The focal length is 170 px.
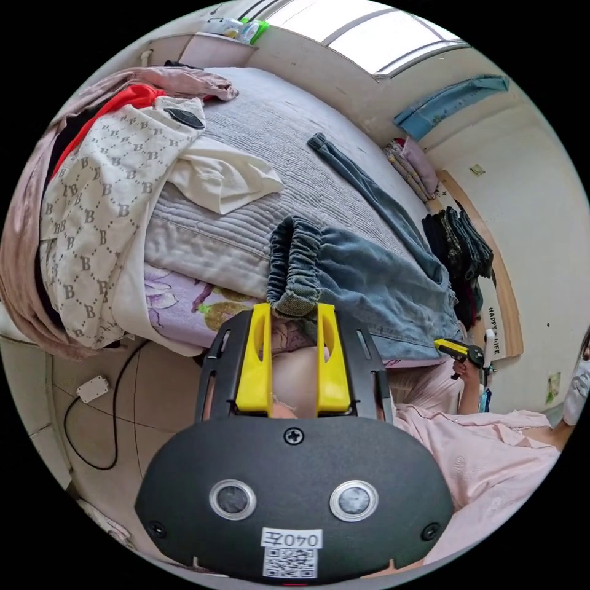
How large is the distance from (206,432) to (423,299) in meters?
0.69

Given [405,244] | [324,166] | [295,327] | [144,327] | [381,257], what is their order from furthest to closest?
[405,244]
[324,166]
[381,257]
[295,327]
[144,327]

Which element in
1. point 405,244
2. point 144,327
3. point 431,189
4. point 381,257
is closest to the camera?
point 144,327

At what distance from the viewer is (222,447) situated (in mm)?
43

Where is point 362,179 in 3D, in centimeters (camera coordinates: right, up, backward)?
(23.0, 42.8, -49.8)

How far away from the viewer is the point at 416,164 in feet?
4.54

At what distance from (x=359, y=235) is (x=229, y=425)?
41.6cm

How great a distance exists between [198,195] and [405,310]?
0.52 m

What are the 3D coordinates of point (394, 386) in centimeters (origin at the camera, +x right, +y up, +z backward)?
(60.4, -53.4, -90.9)

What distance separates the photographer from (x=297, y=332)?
24.4cm

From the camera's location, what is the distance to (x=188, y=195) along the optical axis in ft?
0.59

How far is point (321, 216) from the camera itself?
12.17 inches

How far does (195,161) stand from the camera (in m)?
0.17

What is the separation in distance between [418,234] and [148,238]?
992mm

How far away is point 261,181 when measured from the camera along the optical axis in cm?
22.4

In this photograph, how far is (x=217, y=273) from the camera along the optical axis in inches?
7.66

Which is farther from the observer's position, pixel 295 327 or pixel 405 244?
pixel 405 244

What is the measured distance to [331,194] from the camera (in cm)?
37.8

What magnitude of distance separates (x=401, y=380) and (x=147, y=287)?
1.22 metres

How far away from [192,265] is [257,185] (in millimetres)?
154

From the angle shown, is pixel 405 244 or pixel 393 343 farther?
pixel 405 244

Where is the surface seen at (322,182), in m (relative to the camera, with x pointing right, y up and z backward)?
(0.063, 0.297, -0.374)

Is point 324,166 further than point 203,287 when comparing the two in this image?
Yes
